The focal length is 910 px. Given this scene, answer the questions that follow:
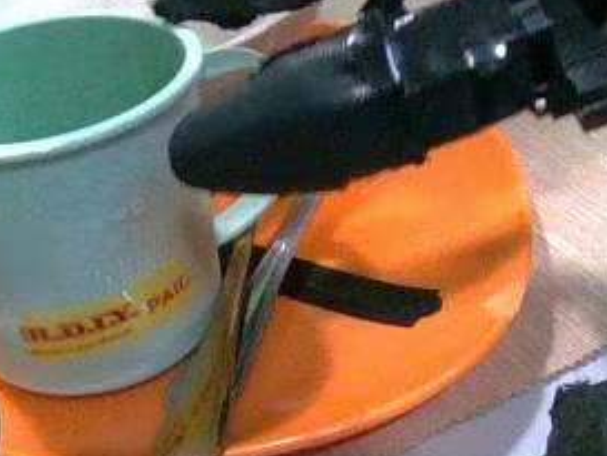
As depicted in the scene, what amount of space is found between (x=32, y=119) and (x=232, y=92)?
101 mm

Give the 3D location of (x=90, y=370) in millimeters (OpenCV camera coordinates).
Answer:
(-55, 37, 230)

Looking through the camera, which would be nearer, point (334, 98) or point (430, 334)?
point (334, 98)

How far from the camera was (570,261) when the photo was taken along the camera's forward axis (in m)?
0.28

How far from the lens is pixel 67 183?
0.20 m

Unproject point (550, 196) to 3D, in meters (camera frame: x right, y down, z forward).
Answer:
(0.077, -0.009, 0.304)

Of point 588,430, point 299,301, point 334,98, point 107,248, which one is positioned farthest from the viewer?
point 299,301

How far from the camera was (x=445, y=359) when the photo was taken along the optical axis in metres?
0.24

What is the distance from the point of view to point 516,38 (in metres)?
0.16

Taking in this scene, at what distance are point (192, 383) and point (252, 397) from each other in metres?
0.02

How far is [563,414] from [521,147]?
237 mm

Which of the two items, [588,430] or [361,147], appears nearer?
[588,430]

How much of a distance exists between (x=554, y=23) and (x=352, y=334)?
11.7cm

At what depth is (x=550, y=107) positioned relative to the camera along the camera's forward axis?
0.16 meters

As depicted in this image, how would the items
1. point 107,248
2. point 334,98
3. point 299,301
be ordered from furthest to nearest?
point 299,301 → point 107,248 → point 334,98

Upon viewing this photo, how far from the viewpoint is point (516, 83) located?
16.1 cm

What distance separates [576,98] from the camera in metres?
0.16

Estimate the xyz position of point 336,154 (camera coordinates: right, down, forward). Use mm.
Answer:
(6, -13, 168)

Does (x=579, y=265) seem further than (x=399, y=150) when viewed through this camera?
Yes

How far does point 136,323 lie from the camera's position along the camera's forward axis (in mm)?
227

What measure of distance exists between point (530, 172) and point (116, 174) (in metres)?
0.16

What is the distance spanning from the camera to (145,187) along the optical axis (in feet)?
0.69
